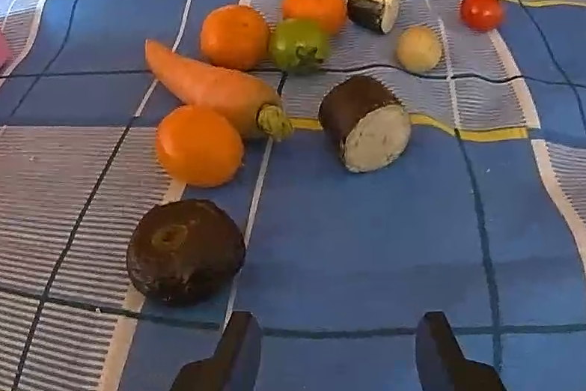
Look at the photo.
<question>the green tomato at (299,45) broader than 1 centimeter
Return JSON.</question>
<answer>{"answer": true}</answer>
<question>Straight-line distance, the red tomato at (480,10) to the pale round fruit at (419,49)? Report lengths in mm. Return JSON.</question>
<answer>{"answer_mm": 69}</answer>
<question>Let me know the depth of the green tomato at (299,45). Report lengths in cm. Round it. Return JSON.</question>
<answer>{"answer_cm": 23}</answer>
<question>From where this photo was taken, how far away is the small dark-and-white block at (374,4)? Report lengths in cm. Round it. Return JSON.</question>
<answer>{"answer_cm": 26}</answer>
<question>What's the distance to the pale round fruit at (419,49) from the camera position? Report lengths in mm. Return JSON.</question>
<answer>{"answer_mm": 239}</answer>
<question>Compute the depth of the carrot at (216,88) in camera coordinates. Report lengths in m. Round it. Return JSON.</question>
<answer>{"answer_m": 0.20}</answer>
